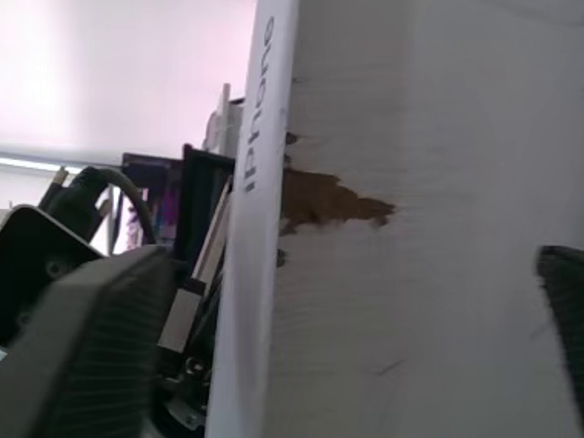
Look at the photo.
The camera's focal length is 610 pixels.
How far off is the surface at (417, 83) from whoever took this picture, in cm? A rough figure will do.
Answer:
13 cm
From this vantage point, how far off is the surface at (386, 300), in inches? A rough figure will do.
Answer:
5 in
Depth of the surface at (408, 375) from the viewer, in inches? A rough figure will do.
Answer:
5 in
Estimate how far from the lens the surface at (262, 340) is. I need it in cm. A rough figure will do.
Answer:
10 cm
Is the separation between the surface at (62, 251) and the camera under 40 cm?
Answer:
Yes
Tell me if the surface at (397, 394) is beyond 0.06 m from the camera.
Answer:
Yes
